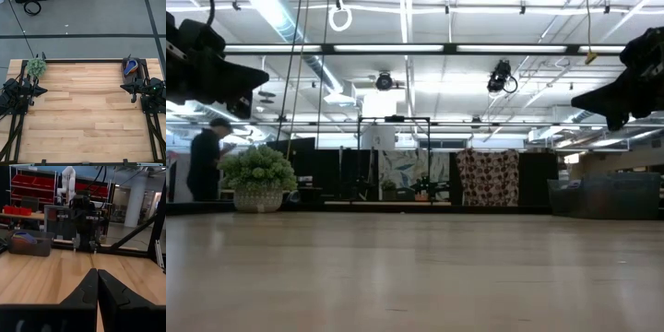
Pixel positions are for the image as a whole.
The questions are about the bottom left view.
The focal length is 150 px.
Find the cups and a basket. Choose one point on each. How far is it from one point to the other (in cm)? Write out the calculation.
Cups: pixel (24, 237), depth ≈ 62.0 cm
Basket: pixel (29, 245), depth ≈ 62.0 cm
Gap in the image plane ≈ 3.9 cm
Depth gap = 62.0 − 62.0 = 0.0 cm
Total distance = √(gap in the image plane² + depth gap²) = √(3.9² + 0.0²) = 3.9 cm
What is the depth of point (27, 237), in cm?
62.9
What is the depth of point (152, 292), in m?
0.484
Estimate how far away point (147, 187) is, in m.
4.817
